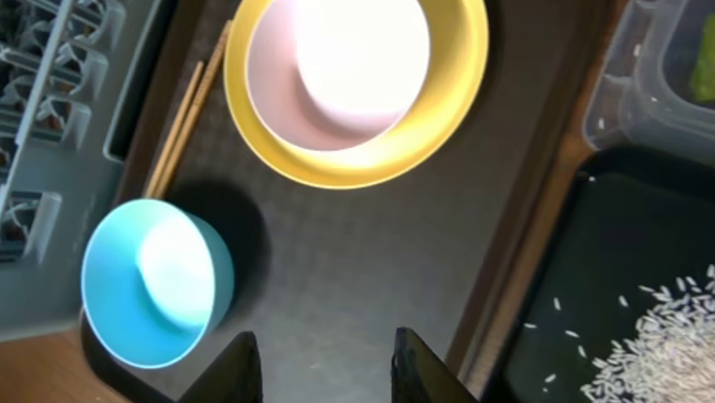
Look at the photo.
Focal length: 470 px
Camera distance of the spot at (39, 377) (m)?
around 0.406 m
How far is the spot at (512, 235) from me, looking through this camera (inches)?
around 11.9 in
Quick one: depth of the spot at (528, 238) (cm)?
around 29.8 cm
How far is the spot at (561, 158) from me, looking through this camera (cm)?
around 29.5 cm
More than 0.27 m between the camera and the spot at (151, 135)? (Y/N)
Y
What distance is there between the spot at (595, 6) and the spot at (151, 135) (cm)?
around 32.9 cm
